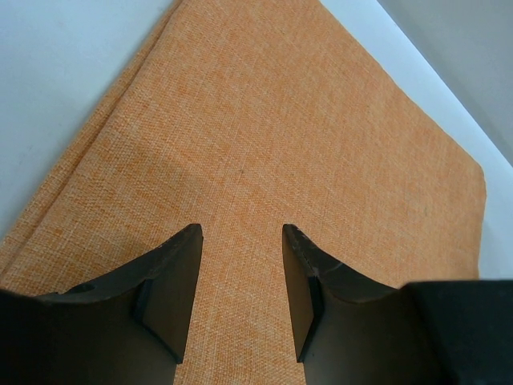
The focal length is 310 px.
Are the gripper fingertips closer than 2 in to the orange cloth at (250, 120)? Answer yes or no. No.
